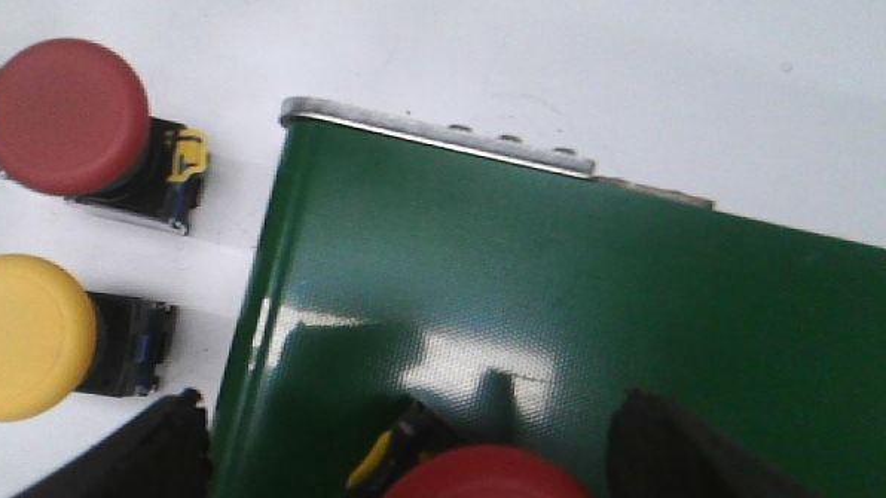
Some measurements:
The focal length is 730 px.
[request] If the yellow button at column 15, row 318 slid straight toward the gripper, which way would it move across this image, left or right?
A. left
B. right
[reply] B
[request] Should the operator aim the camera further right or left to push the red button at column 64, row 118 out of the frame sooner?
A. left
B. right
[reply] B
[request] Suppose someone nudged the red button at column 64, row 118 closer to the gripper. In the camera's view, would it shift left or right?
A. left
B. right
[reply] B
